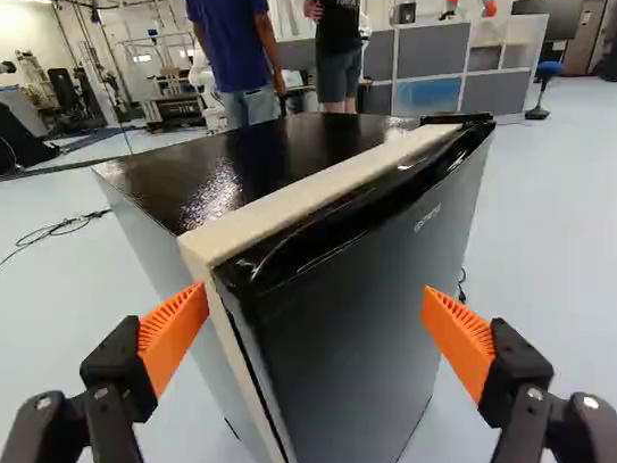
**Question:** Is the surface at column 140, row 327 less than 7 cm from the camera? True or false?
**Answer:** False.

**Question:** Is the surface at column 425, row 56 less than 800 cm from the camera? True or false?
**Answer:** True.

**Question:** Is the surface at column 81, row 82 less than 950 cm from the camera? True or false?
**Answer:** True.

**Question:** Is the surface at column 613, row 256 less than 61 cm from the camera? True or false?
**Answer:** False.

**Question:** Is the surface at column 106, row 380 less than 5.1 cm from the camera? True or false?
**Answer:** False.

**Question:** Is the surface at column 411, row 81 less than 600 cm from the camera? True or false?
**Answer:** True.

